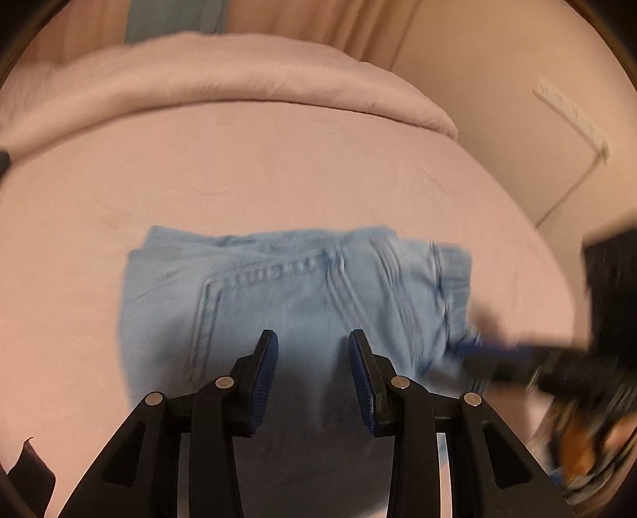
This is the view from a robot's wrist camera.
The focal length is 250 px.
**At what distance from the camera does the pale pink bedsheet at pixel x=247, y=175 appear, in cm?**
23.8 cm

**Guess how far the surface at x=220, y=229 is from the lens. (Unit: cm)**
18.7 cm

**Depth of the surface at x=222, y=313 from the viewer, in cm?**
11.9 cm

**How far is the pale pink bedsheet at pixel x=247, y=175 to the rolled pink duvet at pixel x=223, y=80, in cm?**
23.6 cm

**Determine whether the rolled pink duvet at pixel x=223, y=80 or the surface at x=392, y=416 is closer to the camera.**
the surface at x=392, y=416

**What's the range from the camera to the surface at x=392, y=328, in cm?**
12.7 cm

